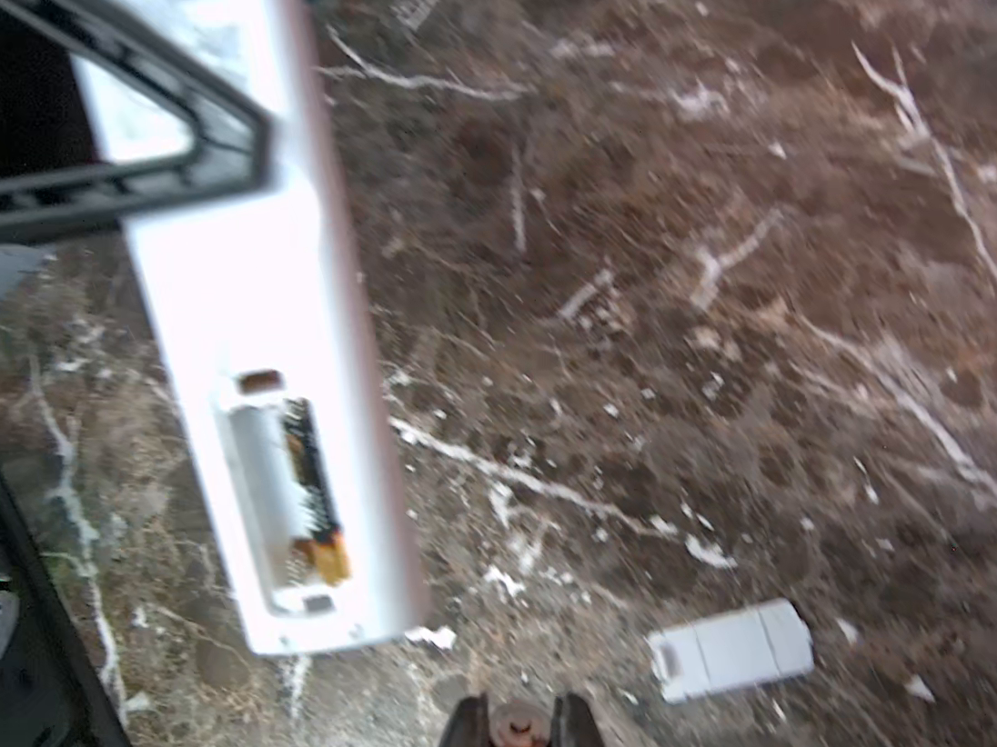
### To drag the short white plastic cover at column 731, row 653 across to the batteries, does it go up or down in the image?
Up.

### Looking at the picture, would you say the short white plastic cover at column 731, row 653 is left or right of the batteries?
Right.

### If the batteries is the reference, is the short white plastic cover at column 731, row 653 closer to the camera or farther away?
Farther.

